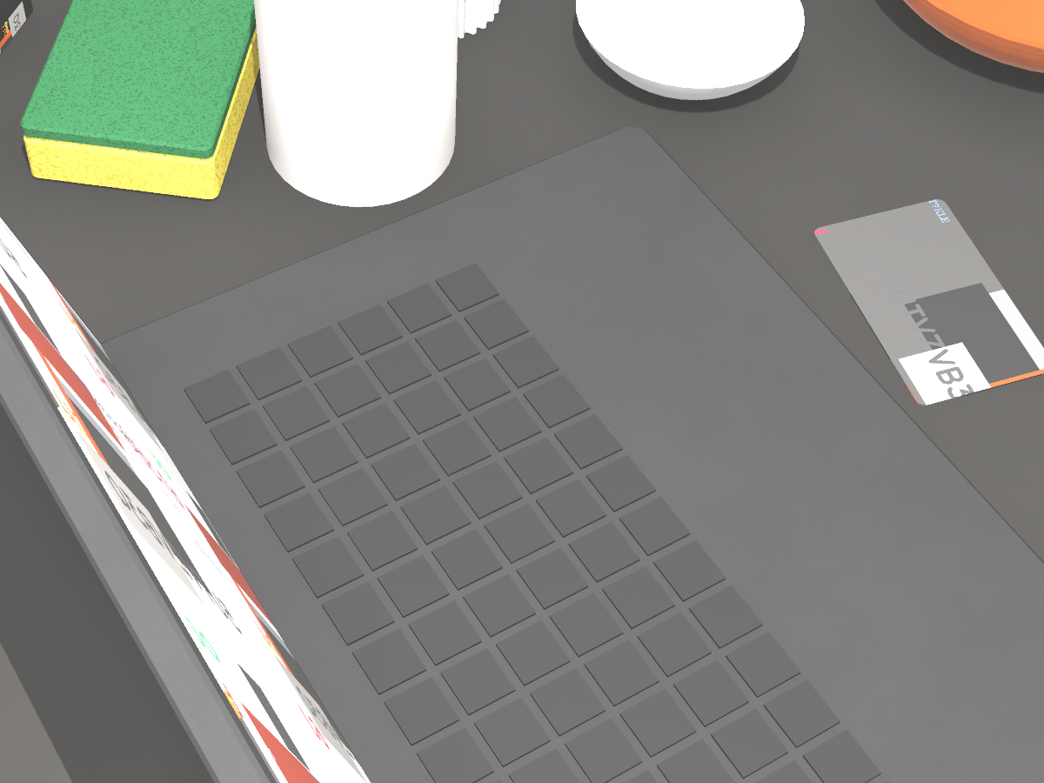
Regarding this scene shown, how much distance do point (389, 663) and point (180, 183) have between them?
8.43 inches

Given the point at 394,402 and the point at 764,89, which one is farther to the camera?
the point at 764,89

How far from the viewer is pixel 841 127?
28.00 inches

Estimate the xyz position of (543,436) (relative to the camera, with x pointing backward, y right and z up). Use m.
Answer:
(-0.598, 0.007, -0.014)

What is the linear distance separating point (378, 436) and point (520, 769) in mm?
125

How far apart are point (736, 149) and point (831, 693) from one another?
23.9 cm

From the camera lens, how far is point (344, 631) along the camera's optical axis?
0.549 meters

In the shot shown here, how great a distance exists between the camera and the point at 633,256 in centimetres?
64.9

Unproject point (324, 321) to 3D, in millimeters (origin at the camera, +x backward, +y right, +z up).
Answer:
(-624, -67, 24)

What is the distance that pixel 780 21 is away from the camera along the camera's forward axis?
0.722 meters

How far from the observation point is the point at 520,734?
531 mm

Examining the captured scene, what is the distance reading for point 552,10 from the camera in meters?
0.745

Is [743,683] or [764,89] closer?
[743,683]

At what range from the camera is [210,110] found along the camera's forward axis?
0.662 meters

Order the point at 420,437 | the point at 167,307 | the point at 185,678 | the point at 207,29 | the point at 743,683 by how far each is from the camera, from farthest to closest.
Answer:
the point at 207,29
the point at 167,307
the point at 420,437
the point at 743,683
the point at 185,678

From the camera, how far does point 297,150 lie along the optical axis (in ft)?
2.167

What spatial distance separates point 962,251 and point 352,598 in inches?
10.49
